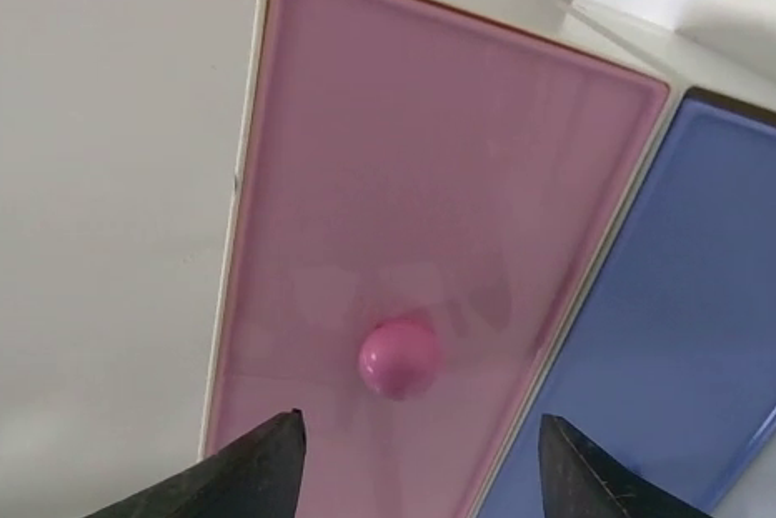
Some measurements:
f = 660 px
After a pan to centre the blue drawer at (765, 239) that stops halfway, on which side of centre does the blue drawer at (765, 239) remain, right or left? -> Right.
In a list sorted by increasing x-coordinate, would an object exactly at the image centre come after or before the blue drawer at (765, 239)? -> Before.
